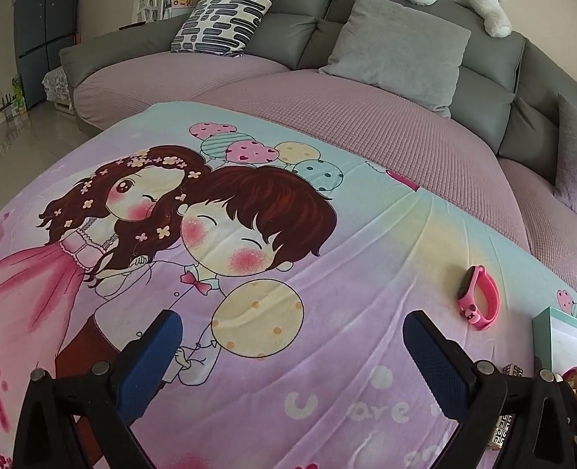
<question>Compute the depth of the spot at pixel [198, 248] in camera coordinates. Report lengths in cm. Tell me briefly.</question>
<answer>21.0 cm or so.</answer>
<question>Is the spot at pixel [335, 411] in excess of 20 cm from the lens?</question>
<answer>no</answer>
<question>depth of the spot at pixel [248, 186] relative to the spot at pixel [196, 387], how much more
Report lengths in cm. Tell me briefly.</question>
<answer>About 12.4 cm further away.</answer>
